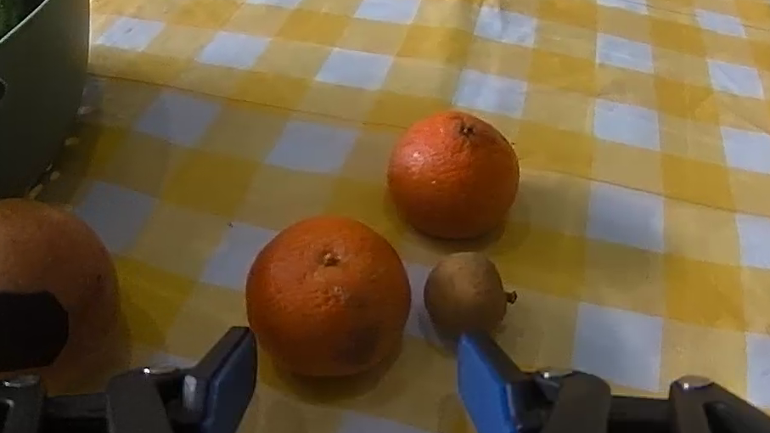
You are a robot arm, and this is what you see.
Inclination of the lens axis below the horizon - 50 degrees
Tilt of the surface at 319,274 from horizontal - 10 degrees
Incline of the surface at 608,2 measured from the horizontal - 0 degrees
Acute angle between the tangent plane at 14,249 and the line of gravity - 67 degrees
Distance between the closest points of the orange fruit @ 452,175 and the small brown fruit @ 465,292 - 1.8 cm
